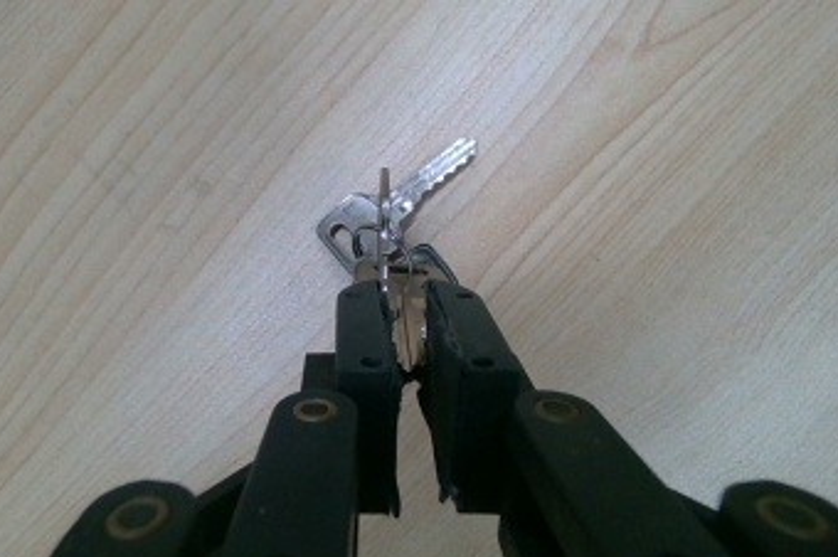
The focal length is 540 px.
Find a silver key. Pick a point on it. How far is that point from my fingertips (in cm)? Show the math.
Where the fingertips would meet: pixel (395, 331), depth ≈ 11.4 cm
Silver key: pixel (348, 227), depth ≈ 15.7 cm
Forward = object depth - fingertip depth = 15.7 - 11.4 = 4.3 cm
Right of the fingertips ≈ -1.0 cm
Down from the fingertips ≈ -2.7 cm
Straight-line distance = sqrt(forward^2 + right^2 + down^2) = sqrt(4.3^2 + (-1.0)^2 + (-2.7)^2) = 5.2 cm
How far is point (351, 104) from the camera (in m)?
0.159
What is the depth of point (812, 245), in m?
0.143
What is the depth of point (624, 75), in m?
0.150
